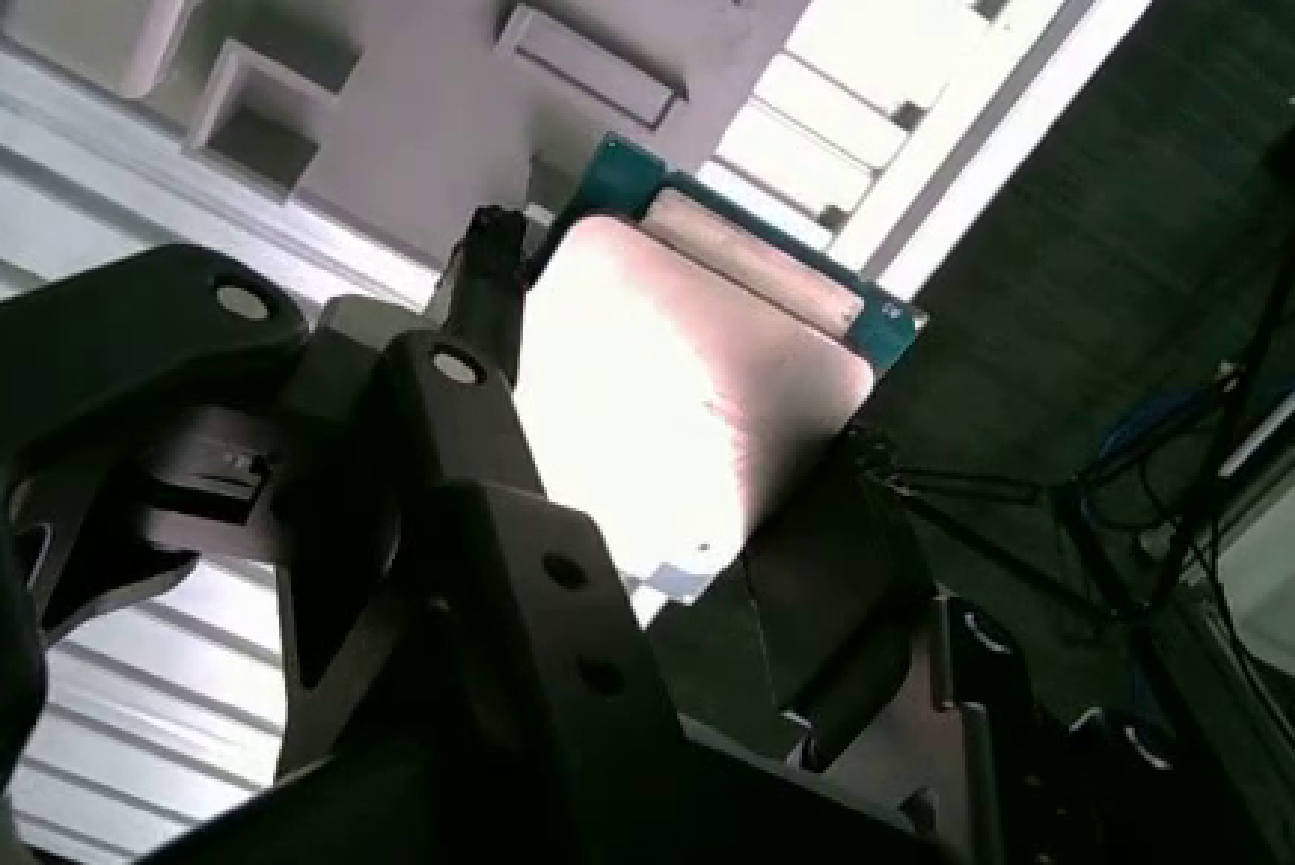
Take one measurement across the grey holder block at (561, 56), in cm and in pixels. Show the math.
Physical size ~ 5.5 cm
Edges: (504, 23), (666, 117)
Size in pixels = sqrt((666 - 504)**2 + (117 - 23)**2) = 187 px
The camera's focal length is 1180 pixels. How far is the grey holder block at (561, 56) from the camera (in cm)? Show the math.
Depth = focal length * physical size / size in pixels = 1180 * 5.5 / 187 = 34.7 cm
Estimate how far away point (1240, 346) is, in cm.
133.9
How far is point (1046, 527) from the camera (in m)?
1.42
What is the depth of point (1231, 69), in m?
1.17
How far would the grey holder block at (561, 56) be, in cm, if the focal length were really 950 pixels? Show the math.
Depth = focal length * physical size / size in pixels = 950 * 5.5 / 187 = 27.9 cm
